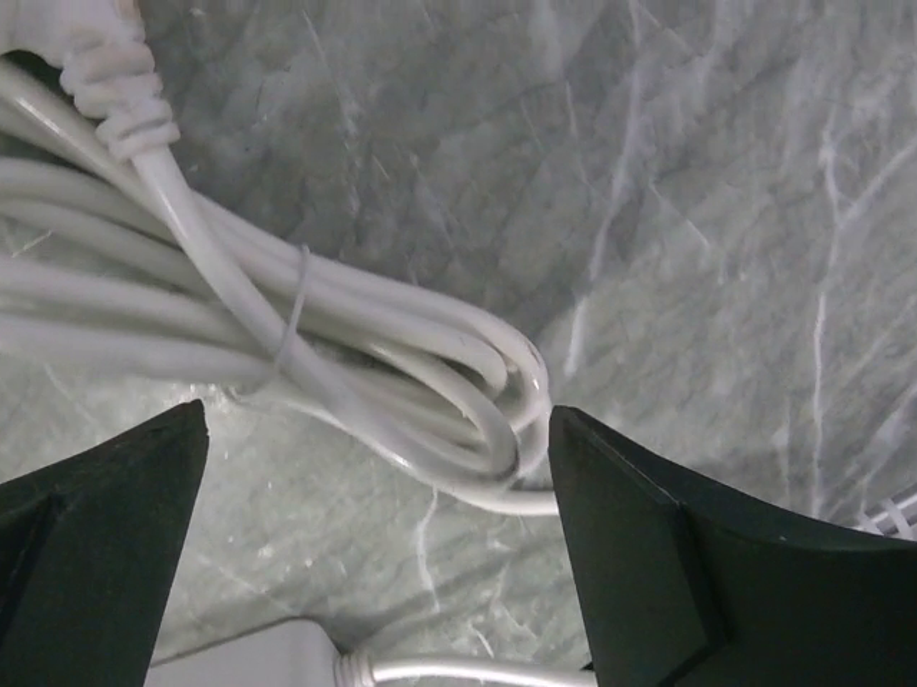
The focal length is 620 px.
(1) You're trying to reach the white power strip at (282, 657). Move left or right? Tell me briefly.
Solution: It's left for the white power strip at (282, 657).
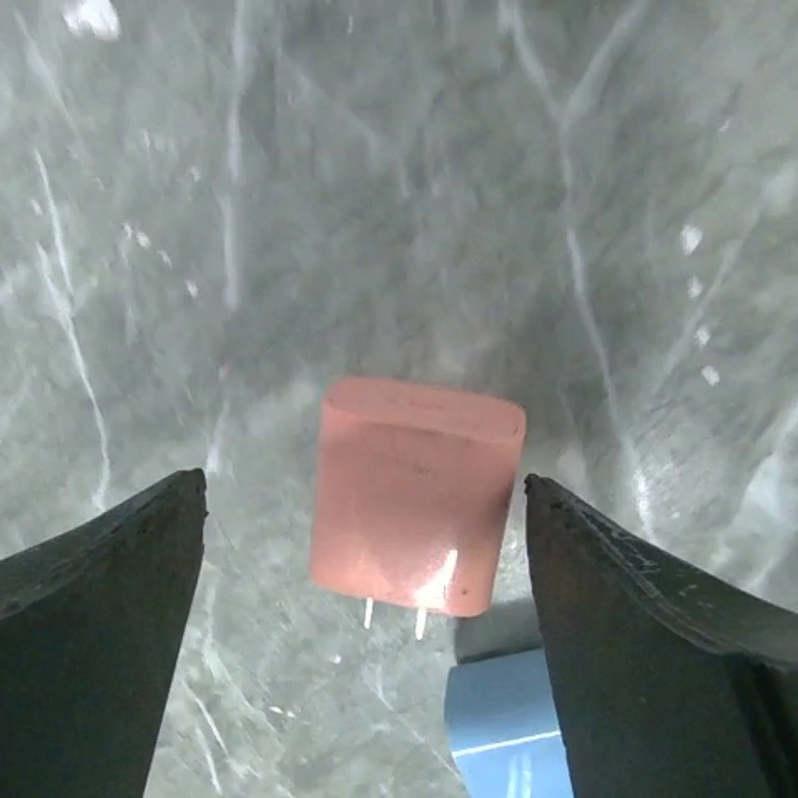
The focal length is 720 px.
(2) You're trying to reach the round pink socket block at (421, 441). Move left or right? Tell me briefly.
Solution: It's right for the round pink socket block at (421, 441).
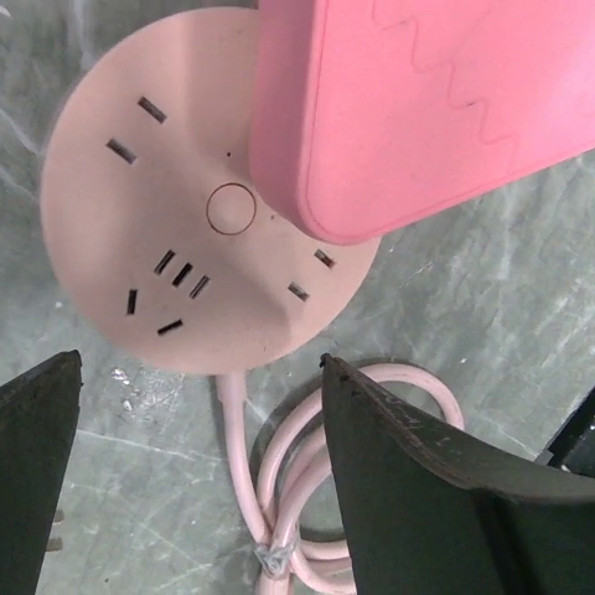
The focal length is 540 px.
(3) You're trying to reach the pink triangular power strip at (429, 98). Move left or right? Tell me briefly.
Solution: It's right for the pink triangular power strip.
